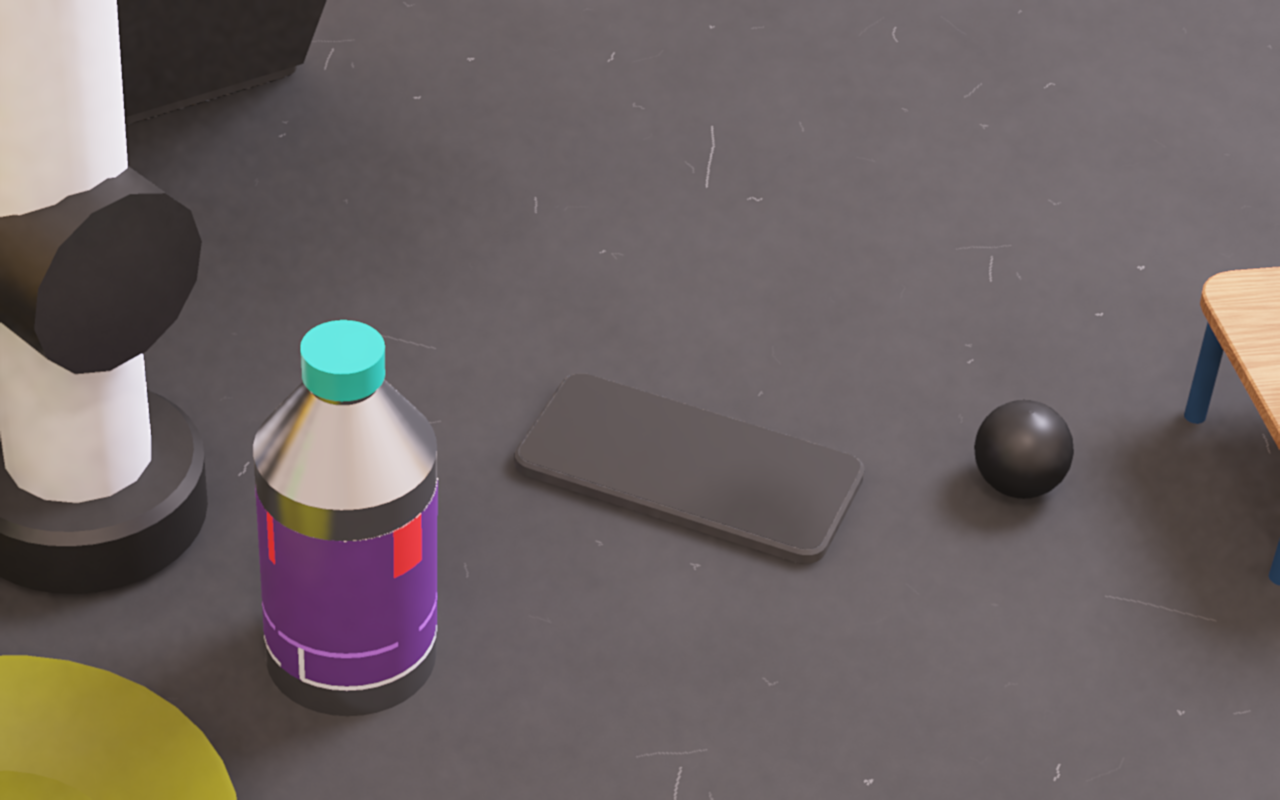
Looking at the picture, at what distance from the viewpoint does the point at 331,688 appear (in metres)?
0.997

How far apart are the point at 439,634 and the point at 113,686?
13.5cm

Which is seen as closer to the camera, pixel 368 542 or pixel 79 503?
pixel 368 542

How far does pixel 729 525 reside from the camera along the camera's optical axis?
1089mm

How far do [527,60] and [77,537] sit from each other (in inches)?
17.39

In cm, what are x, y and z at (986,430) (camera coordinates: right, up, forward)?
(14.9, -1.3, 110.7)

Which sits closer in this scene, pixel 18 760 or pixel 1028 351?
pixel 18 760

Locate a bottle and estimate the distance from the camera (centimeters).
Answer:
[347, 531], 94.2 centimeters

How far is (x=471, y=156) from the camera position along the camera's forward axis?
4.248ft

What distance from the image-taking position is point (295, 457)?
3.073ft

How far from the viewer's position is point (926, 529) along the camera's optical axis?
1.106 m

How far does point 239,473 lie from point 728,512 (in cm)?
21.1

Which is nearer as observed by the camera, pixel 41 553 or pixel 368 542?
pixel 368 542

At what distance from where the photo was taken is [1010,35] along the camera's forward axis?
1.407 metres

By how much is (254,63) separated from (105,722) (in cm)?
44.2

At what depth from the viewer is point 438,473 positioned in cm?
111.6

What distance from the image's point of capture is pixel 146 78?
126.5cm

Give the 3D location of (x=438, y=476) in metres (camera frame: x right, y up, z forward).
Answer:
(-0.087, -0.033, 1.114)
